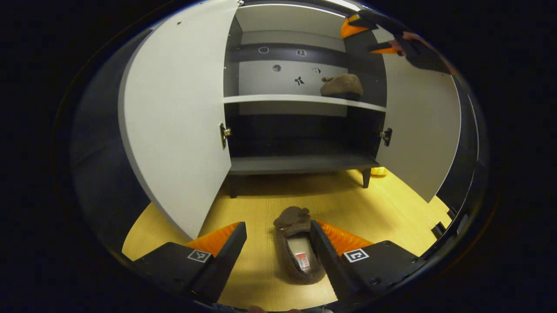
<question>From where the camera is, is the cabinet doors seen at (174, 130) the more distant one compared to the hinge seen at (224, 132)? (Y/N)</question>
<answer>N.</answer>
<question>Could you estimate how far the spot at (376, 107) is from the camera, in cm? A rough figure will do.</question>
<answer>30cm.</answer>
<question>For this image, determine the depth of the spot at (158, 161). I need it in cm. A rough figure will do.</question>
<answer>10cm.</answer>
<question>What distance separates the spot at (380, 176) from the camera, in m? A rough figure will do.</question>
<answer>0.48m.</answer>
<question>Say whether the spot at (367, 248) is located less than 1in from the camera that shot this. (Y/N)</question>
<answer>N.</answer>
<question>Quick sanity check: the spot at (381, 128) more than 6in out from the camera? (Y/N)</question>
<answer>Y.</answer>
